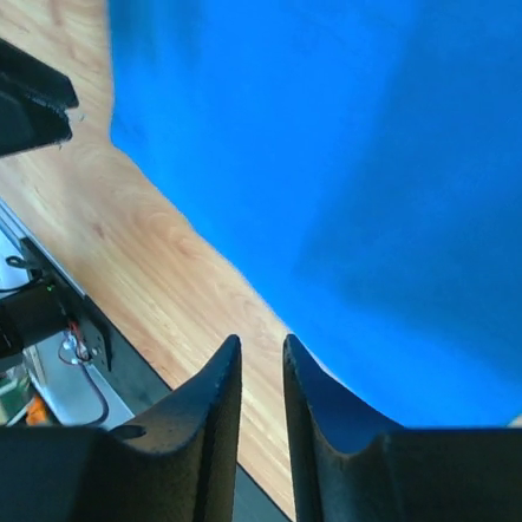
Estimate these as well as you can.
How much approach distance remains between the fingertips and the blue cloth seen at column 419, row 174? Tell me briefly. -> Approx. 3.0 centimetres.
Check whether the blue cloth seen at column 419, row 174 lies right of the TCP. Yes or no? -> yes
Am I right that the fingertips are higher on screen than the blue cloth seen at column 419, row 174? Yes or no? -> No.
